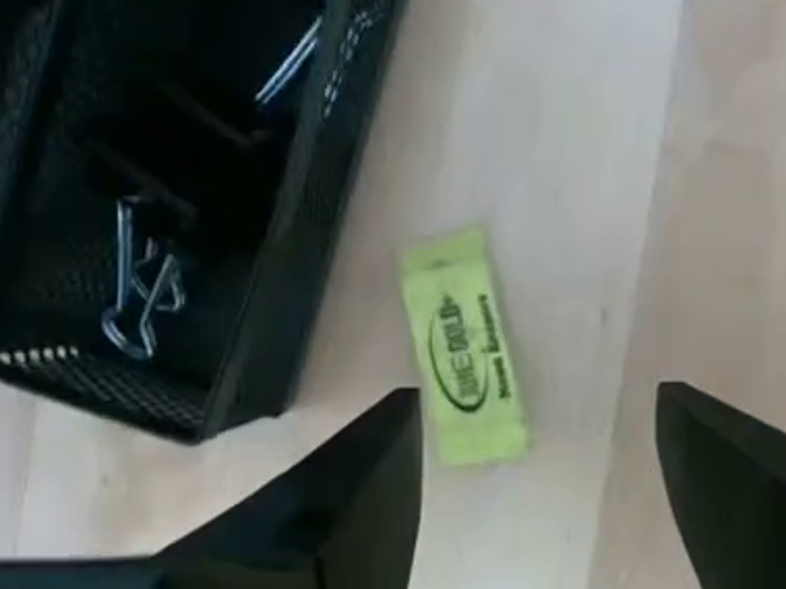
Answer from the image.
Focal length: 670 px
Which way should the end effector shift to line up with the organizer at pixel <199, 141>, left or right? I'm going with left.
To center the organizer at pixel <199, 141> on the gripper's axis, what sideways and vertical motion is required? The gripper should go 6.8 centimeters left and 3.7 centimeters up.
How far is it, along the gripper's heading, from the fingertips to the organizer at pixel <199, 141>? 4.8 centimeters forward.
